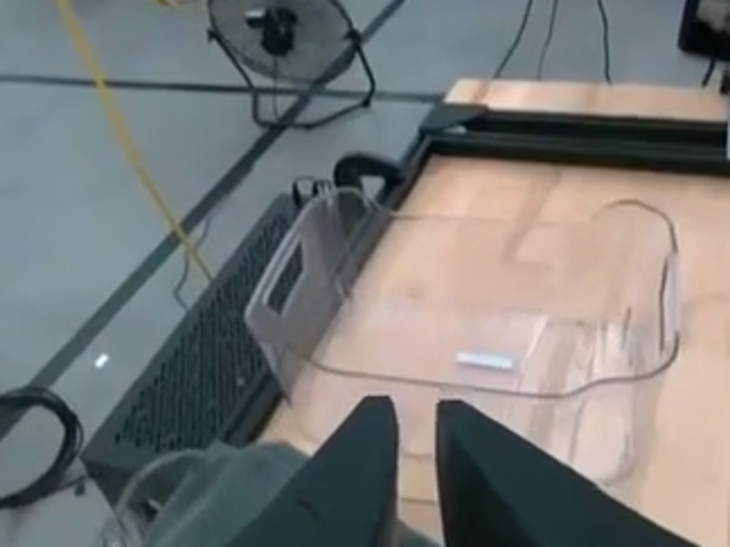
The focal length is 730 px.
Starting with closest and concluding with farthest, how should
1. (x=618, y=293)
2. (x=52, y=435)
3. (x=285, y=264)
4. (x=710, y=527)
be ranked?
(x=710, y=527) → (x=285, y=264) → (x=618, y=293) → (x=52, y=435)

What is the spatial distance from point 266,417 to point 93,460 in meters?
0.461

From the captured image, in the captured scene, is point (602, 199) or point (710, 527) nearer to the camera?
point (710, 527)

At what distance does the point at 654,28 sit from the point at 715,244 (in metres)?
2.666

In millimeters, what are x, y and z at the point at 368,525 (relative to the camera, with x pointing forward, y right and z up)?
(67, 0, -23)

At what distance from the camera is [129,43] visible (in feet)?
12.049

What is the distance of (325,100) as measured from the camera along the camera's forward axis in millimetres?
2874

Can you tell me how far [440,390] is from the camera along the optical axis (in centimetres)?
52.8

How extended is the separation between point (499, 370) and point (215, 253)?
174.4cm

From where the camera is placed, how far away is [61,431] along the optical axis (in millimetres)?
1662

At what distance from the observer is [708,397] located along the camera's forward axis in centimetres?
49.1

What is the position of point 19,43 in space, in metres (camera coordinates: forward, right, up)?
(3.956, -1.905, 1.263)

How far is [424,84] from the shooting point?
2.870m

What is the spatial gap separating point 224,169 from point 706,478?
2293mm

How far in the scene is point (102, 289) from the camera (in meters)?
2.123

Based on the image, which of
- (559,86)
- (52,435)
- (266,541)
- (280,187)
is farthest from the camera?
(280,187)

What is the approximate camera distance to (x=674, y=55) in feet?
8.956

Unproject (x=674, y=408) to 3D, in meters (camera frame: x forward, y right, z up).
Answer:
(0.487, 0.204, -0.090)

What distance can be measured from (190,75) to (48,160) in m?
0.780

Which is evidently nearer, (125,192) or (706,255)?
(706,255)

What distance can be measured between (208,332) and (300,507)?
99.6 centimetres

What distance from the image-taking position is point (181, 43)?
140.53 inches

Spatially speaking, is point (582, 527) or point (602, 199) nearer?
point (582, 527)
